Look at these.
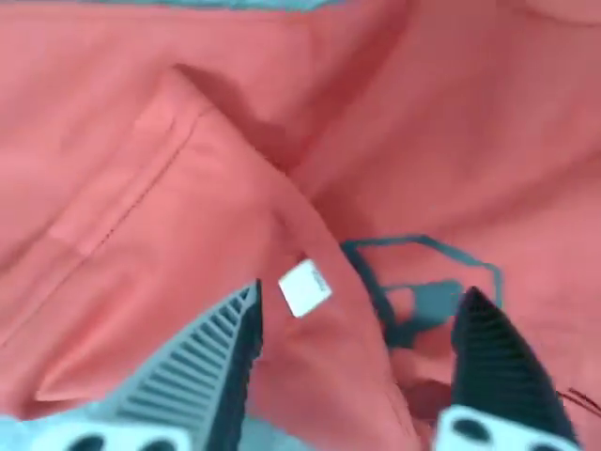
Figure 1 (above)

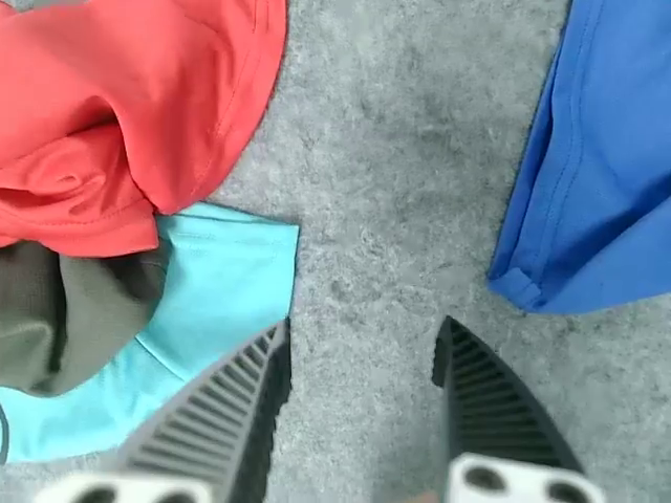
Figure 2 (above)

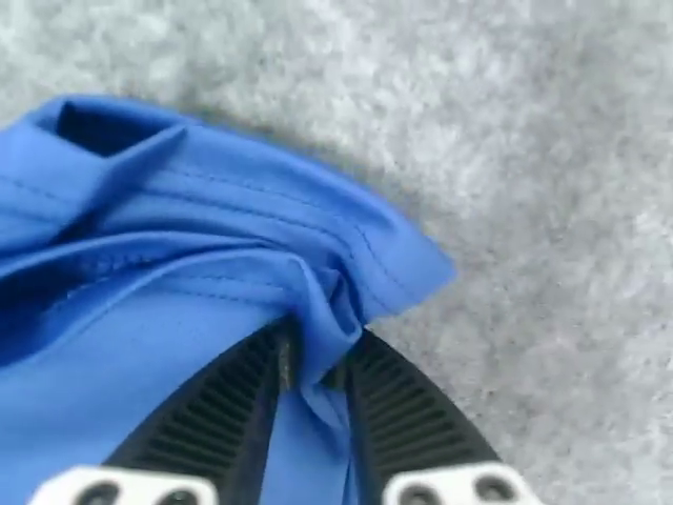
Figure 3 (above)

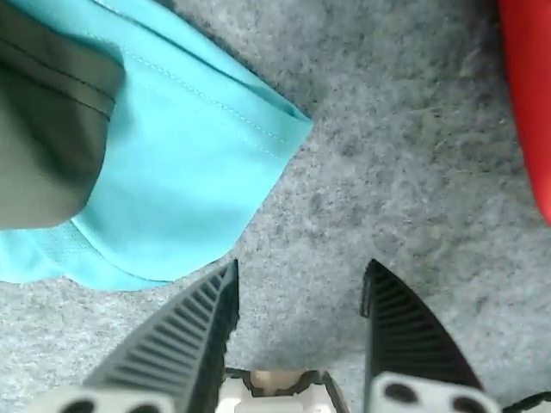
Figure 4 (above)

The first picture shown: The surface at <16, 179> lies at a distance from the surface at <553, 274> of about 22.4 centimeters.
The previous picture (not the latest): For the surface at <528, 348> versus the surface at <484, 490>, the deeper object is the surface at <528, 348>.
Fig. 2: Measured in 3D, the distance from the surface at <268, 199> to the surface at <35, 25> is 12.6 centimeters.
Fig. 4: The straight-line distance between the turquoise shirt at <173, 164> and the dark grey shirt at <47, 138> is 4.6 centimeters.
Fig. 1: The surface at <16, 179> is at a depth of 16.5 centimeters.
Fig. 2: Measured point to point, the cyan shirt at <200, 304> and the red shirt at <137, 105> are 11.0 centimeters apart.
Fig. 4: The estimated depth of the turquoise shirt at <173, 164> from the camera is 15.5 centimeters.
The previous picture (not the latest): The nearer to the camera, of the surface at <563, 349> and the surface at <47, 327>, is the surface at <47, 327>.
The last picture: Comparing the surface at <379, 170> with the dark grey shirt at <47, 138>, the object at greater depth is the surface at <379, 170>.
